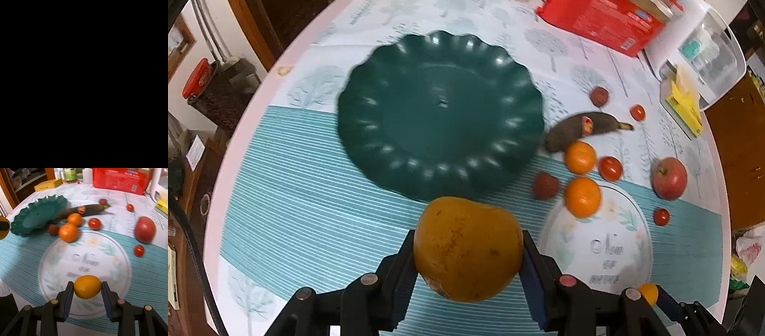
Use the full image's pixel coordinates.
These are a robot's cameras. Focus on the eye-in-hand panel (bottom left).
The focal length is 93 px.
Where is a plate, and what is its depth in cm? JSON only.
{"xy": [38, 215], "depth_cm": 28.5}
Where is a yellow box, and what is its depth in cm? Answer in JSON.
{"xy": [48, 184], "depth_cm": 41.8}
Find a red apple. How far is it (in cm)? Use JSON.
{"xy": [144, 229], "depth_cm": 17.0}
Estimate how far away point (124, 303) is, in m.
0.073
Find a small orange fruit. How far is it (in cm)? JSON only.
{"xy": [87, 286], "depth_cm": 10.5}
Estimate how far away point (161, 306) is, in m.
0.138
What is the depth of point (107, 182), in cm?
33.7
